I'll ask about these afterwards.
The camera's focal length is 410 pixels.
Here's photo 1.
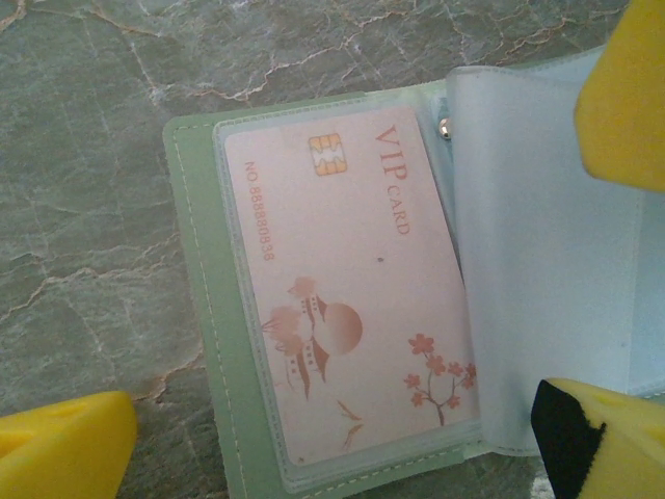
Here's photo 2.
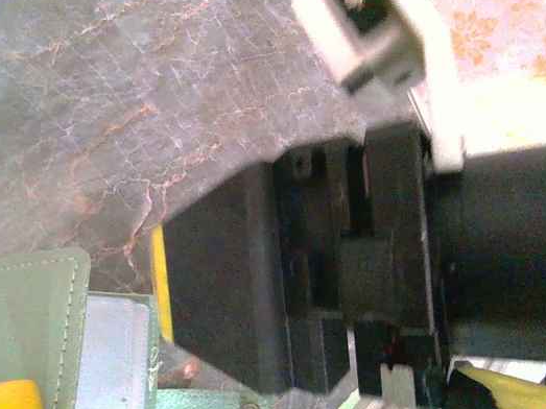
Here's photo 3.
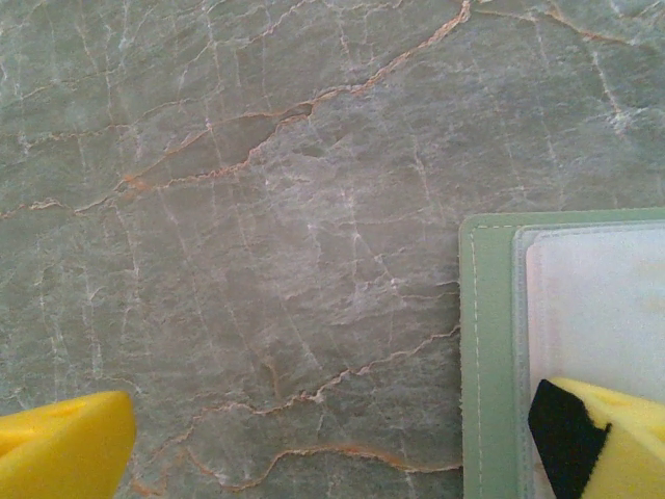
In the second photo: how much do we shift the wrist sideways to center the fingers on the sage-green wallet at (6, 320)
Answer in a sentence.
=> I need to move sideways to line up with the sage-green wallet at (6, 320), and the move is 67 millimetres to the left.
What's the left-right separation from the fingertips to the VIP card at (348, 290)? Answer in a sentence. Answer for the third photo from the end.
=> Relative to the jaws, the side-to-side position of the VIP card at (348, 290) is 4 millimetres to the right.
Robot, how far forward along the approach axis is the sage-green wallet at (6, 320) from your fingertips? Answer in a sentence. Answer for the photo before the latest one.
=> Projected onto the approach axis, the distance from the fingertips to the sage-green wallet at (6, 320) comes to 24 millimetres.
